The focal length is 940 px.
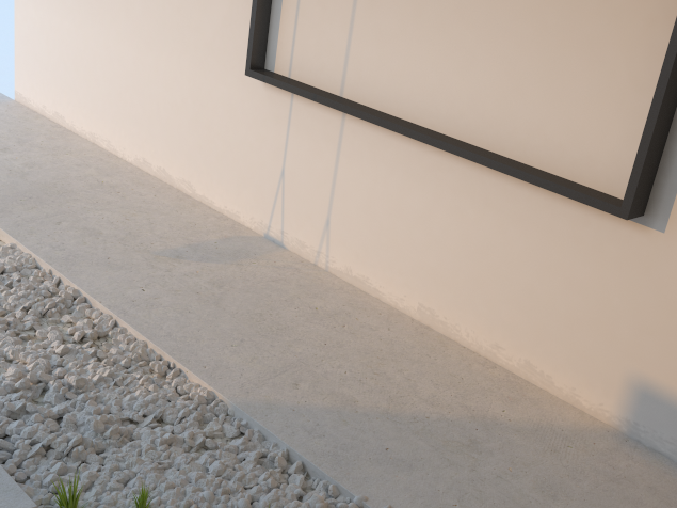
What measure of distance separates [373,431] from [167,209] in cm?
206

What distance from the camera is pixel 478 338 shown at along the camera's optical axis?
12.2ft

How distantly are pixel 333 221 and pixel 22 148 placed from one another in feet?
6.96

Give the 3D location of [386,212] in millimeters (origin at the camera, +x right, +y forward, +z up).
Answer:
(198, 3964, 170)

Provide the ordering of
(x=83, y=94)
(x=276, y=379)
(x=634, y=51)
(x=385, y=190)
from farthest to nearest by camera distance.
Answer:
(x=83, y=94) > (x=385, y=190) > (x=276, y=379) > (x=634, y=51)

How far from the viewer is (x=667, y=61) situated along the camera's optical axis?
290 cm

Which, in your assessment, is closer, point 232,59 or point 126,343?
point 126,343

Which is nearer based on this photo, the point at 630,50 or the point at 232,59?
the point at 630,50

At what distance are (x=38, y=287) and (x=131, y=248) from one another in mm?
547

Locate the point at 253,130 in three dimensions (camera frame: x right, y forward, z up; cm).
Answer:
(-41, 449, 58)

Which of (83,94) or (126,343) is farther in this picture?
(83,94)

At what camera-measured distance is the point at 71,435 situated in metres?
2.80

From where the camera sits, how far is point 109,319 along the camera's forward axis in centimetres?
360

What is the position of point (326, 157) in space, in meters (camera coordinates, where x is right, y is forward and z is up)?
(-0.05, 4.17, 0.42)

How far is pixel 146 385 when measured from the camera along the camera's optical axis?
318 centimetres

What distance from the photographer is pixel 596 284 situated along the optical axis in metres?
3.32

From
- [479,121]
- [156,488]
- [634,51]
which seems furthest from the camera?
[479,121]

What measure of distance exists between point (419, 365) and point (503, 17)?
50.7 inches

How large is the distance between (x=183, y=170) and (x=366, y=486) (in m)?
2.59

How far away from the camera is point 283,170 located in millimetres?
4385

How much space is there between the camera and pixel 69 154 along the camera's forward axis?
209 inches

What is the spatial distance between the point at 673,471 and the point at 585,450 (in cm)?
28

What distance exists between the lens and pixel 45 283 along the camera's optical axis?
3806mm
